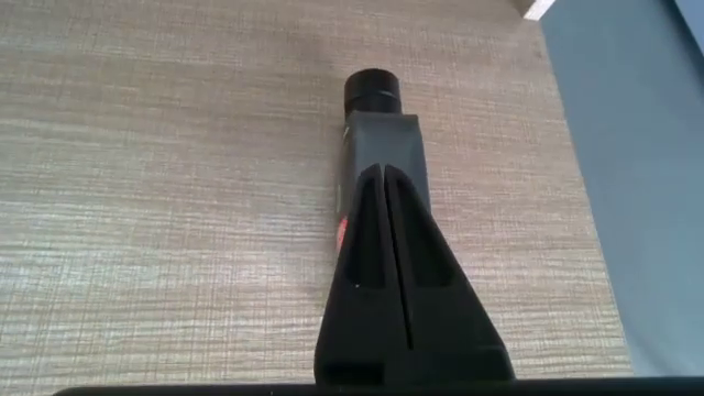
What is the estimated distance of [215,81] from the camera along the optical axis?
232 millimetres

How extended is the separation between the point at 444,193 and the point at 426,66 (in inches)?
4.08

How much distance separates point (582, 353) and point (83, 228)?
0.295m

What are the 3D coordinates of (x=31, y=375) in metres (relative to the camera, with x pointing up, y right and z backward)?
(-0.083, -0.147, -0.165)

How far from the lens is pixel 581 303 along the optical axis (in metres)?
0.226

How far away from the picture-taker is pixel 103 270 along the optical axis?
0.183 m

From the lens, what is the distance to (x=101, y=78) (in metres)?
0.218

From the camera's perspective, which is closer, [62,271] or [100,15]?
[62,271]

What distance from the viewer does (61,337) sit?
171mm

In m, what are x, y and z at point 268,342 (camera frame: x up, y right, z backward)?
(-0.076, -0.042, -0.186)

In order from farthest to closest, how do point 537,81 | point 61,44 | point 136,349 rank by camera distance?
point 537,81, point 61,44, point 136,349

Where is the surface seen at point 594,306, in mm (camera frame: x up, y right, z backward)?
(-70, 157, -227)

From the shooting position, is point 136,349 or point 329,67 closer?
point 136,349

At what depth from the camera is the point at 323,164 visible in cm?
22.6

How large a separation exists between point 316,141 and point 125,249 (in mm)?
123

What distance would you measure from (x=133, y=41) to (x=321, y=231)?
0.576 ft

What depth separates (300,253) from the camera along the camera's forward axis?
0.672 ft

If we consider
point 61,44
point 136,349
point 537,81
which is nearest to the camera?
point 136,349

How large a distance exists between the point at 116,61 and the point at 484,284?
26.8 cm

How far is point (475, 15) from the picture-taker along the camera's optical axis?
0.305 m

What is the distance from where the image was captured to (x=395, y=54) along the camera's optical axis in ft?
0.888

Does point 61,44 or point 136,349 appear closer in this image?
point 136,349

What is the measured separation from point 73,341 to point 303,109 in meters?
0.177
